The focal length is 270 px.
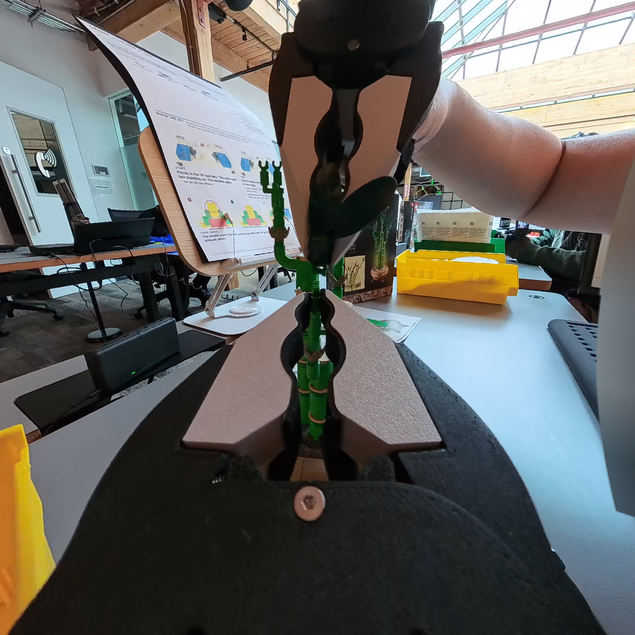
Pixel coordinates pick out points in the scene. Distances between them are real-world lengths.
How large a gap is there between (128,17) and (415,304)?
4.556 m

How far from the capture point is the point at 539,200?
0.296m

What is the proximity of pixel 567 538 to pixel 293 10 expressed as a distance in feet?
18.080

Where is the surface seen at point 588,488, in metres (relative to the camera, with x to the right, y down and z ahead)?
(0.223, 0.141, 0.220)

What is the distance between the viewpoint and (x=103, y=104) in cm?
357.0

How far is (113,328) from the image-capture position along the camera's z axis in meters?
2.284

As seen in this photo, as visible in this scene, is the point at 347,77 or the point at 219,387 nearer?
the point at 219,387

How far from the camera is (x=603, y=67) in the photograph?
4186mm

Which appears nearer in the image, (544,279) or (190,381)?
(190,381)

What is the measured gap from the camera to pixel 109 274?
4.512 ft

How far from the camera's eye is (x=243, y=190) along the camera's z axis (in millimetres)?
515

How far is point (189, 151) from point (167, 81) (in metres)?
0.128

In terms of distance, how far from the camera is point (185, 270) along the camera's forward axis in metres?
2.060

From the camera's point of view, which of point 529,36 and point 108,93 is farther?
point 529,36

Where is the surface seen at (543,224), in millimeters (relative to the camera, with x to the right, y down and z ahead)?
(271, -111, 319)

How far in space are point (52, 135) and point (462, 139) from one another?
4780 mm

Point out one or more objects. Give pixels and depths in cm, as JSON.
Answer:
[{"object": "wooden stand", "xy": [167, 198], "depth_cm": 39.4}, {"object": "side branch", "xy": [276, 202], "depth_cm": 16.7}, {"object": "upright green bamboo stalk model", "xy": [311, 347], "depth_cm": 15.8}]

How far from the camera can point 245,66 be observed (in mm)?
4613
